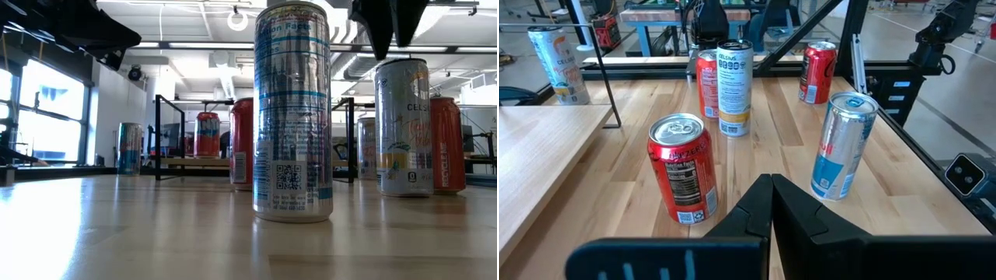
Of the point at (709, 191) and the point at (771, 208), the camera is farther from the point at (709, 191).
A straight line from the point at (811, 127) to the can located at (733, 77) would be 18.5 centimeters long.
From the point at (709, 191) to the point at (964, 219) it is 32.4 centimeters.
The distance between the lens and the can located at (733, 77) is 38.9 centimeters.
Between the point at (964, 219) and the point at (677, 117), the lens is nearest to the point at (677, 117).
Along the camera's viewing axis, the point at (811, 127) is 48.4 centimeters out.
